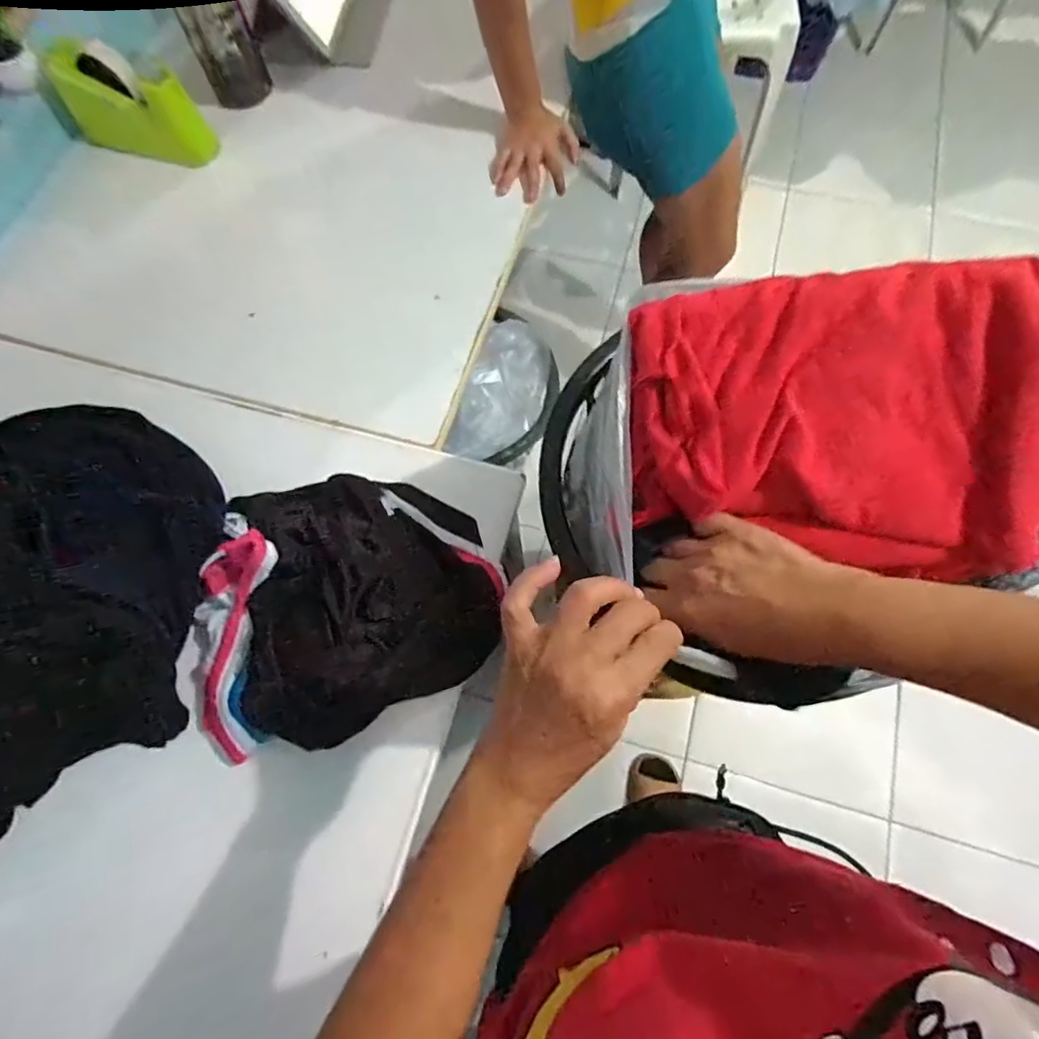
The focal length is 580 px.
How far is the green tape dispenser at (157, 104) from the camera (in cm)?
80.2
